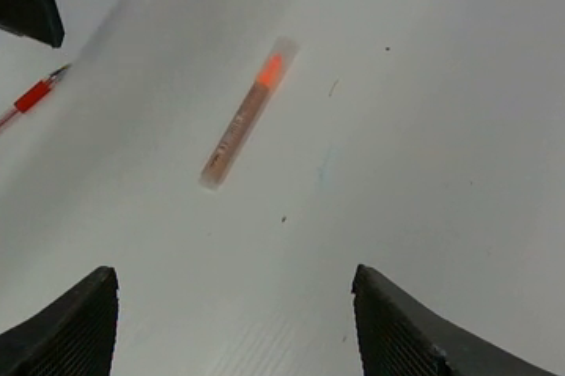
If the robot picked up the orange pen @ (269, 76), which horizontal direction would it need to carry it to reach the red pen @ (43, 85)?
Left.

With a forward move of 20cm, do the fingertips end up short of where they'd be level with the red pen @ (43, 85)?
Yep.

